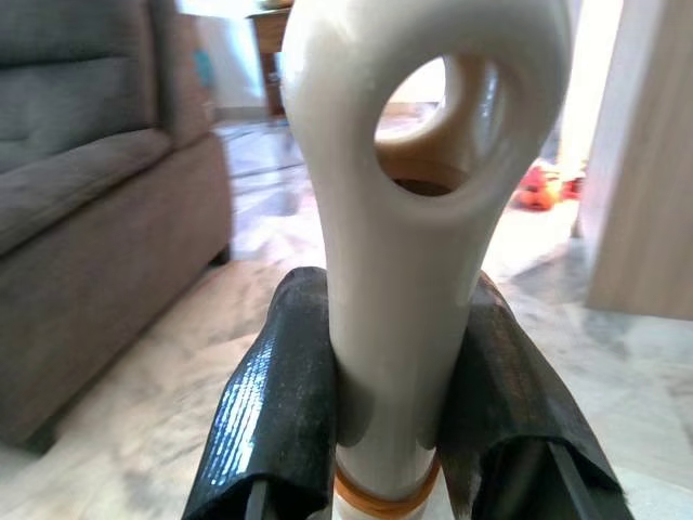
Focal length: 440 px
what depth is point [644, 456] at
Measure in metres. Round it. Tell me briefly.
Estimated at 0.89 m.

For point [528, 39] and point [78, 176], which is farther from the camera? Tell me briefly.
Point [78, 176], by depth.

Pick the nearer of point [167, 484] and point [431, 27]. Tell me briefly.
Point [431, 27] is closer to the camera.

